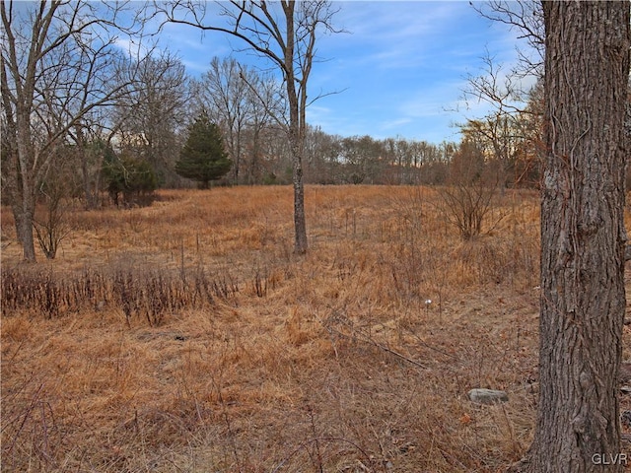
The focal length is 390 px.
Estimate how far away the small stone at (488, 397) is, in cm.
261.5
